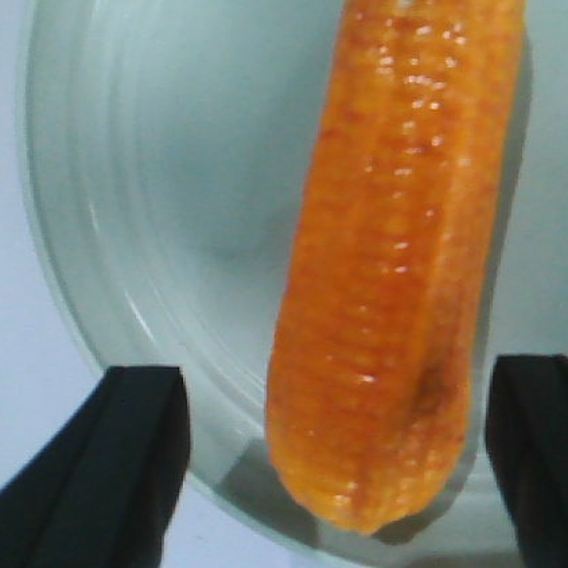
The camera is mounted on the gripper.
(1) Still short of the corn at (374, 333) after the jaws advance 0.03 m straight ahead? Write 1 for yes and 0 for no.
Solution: 0
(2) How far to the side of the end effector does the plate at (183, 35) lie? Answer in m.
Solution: 0.04 m to the left.
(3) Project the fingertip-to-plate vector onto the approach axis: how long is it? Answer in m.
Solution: ~0.08 m.
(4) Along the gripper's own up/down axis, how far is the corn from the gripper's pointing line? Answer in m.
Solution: 0.01 m up.
